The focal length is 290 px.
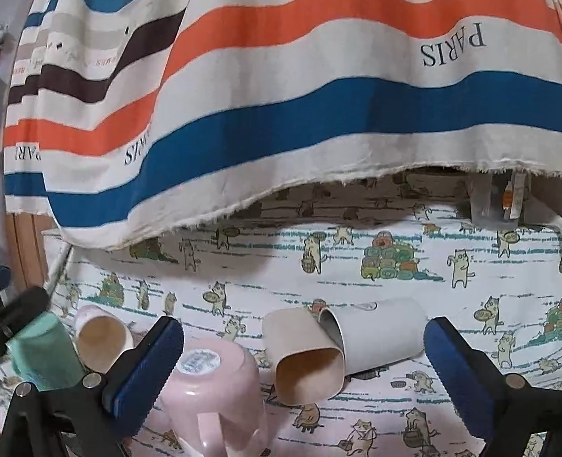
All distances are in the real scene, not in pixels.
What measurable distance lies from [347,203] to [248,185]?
0.200m

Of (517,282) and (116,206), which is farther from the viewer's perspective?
(116,206)

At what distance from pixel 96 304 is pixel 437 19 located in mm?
769

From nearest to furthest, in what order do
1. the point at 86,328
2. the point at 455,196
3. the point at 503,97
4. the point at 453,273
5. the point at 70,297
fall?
the point at 503,97
the point at 86,328
the point at 453,273
the point at 455,196
the point at 70,297

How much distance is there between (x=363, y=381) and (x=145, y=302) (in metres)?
0.384

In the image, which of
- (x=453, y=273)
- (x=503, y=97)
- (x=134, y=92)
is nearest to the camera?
(x=503, y=97)

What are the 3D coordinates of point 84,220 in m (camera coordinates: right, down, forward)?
(-0.347, -0.016, 0.423)

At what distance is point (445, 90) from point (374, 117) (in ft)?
0.463

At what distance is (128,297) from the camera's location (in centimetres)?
47.9

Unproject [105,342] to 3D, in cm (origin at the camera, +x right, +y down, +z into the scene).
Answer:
(-25.1, 15.6, 33.0)

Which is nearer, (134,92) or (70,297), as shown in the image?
(134,92)

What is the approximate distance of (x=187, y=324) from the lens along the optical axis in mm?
425

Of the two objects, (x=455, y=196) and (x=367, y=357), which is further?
(x=455, y=196)

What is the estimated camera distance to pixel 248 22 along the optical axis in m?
0.293

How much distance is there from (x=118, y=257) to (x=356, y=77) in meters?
0.490

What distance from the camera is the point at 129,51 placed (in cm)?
37.8

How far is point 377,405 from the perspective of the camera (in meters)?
0.236

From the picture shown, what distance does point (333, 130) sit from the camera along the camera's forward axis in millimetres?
293

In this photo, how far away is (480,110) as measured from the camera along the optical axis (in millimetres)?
252

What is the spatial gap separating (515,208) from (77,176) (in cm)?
69.9

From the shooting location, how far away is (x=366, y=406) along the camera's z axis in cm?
23.7

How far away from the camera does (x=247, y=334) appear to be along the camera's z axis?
0.398 meters

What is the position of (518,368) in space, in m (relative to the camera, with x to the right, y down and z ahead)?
(0.307, 0.185, 0.249)
